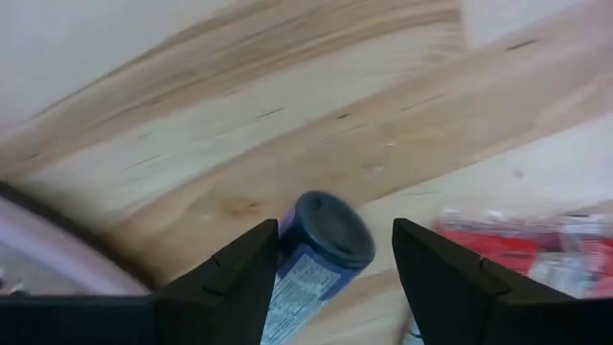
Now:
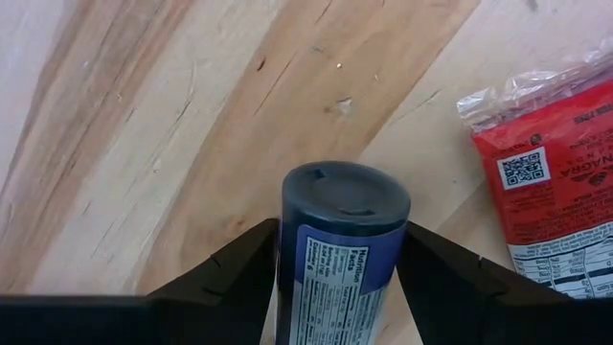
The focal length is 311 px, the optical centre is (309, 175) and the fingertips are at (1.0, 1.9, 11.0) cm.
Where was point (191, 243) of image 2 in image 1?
[206, 200]
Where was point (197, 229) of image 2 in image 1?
[219, 193]
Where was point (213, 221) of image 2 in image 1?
[234, 194]
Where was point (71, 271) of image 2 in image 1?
[90, 174]
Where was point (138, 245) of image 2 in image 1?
[164, 181]
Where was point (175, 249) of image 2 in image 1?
[190, 198]
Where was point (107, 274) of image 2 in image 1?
[119, 190]
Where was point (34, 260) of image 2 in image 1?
[66, 149]
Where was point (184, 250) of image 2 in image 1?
[197, 202]
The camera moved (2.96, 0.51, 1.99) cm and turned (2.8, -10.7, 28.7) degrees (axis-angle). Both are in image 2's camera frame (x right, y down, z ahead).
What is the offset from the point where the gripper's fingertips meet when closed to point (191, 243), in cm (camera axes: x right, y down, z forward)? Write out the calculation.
In image 1: (206, 200)
Lens distortion: small
Without the rotation = (206, 200) rotated by (-2.8, 10.7, -28.7) degrees = (292, 245)
Parallax in x = 292 - 191 = 101 px
Pixels from centre = 292 - 309 = -17 px
Depth = (focal length * move right - pixels from centre * move ahead) / parallax = (311 * 2.96 - (-17) * 1.99) / 101 = (920.56 - (-33.83)) / 101 = 954.39 / 101 = 9.4 cm
Right of the camera = (x - centre x) * depth / focal length = (191 - 309) * 9.4 / 311 = -3.6 cm
Down from the camera = (y - centre y) * depth / focal length = (243 - 175) * 9.4 / 311 = 2.1 cm
From the fingertips = (right, down, depth) - fingertips = (-3.6, 2.1, 9.4) - (1.0, 1.9, 11.0) = (-4.6, 0.2, -1.6) cm
Would closing now pinch that exact spot? maybe
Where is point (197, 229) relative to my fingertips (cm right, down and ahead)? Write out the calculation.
In image 1: (219, 193)
Lens distortion: small
Without the rotation = (219, 193) rotated by (-2.8, 10.7, -28.7) degrees = (299, 233)
Parallax in x = 299 - 197 = 102 px
Pixels from centre = 299 - 309 = -10 px
Depth = (focal length * move right - pixels from centre * move ahead) / parallax = (311 * 2.96 - (-10) * 1.99) / 102 = (920.56 - (-19.9)) / 102 = 940.46 / 102 = 9.2 cm
Right of the camera = (x - centre x) * depth / focal length = (197 - 309) * 9.2 / 311 = -3.3 cm
Down from the camera = (y - centre y) * depth / focal length = (229 - 175) * 9.2 / 311 = 1.6 cm
From the fingertips = (right, down, depth) - fingertips = (-3.3, 1.6, 9.2) - (1.0, 1.9, 11.0) = (-4.3, -0.3, -1.8) cm
Would closing now pinch that exact spot? maybe
